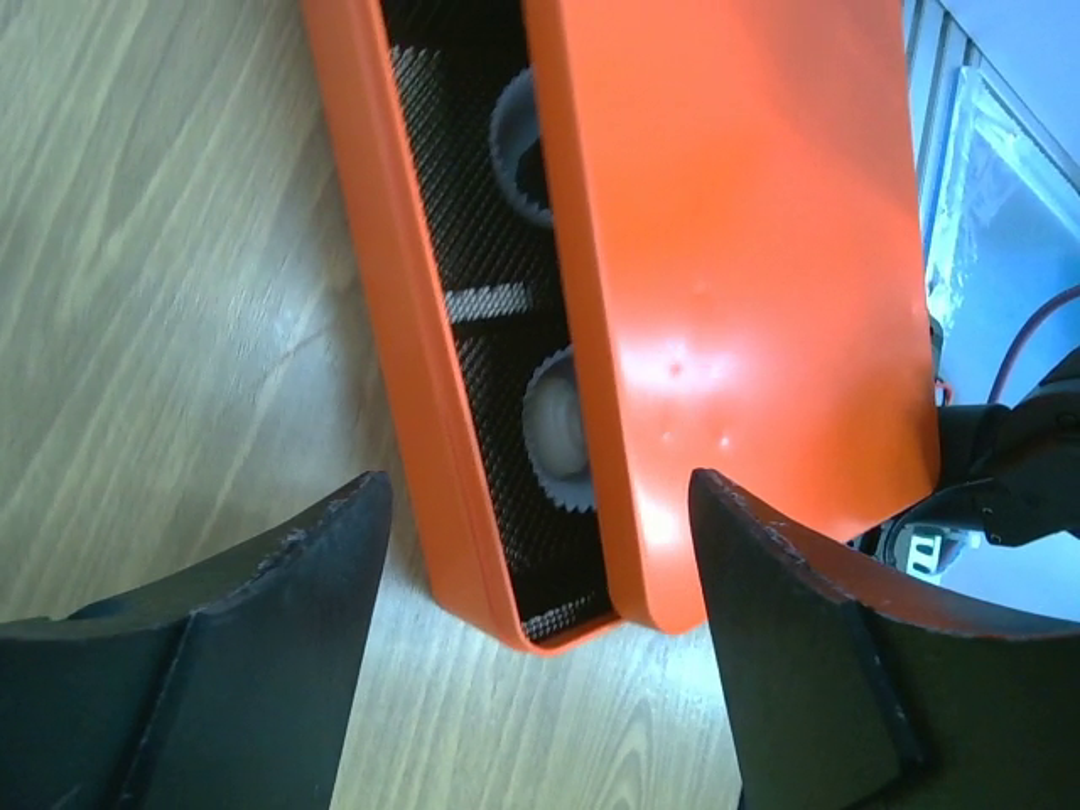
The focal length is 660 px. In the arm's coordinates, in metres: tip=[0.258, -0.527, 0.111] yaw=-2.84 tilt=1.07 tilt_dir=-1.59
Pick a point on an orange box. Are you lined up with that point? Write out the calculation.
Orange box: pixel (733, 274)
Spot straight below the gripper: (461, 480)
Offset right in the image ~ 0.084 m
Offset up in the image ~ 0.066 m
Image right, in the arm's axes = (cos(yaw), sin(yaw)) = (cos(-2.84), sin(-2.84)) = (-0.955, -0.297)
Image up, in the arm's axes = (-sin(yaw), cos(yaw)) = (0.297, -0.955)
Move = offset right * image right + offset up * image up = 0.084 * (-0.955, -0.297) + 0.066 * (0.297, -0.955) = (-0.061, -0.088) m
New position = tip + move = (0.258, -0.527) + (-0.061, -0.088) = (0.197, -0.615) m
Length of the move = sqrt((-0.061)**2 + (-0.088)**2) = 0.107 m
Lined up (within 0.02 m)? 0.107 >= 0.02, so no
